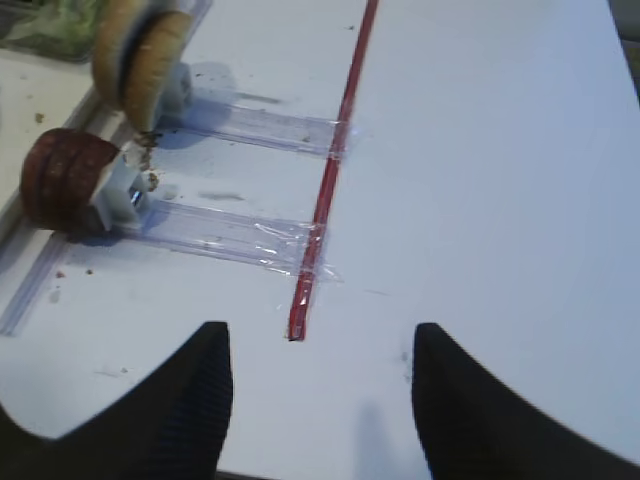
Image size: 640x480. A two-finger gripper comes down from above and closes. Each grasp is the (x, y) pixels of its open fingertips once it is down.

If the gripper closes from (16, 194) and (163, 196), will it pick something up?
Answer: Yes

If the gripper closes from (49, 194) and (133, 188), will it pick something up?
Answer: No

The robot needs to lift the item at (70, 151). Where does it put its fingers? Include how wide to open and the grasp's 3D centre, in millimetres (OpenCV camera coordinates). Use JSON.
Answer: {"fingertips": [[7, 222], [154, 166]], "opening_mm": 90, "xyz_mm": [-149, -20, 309]}

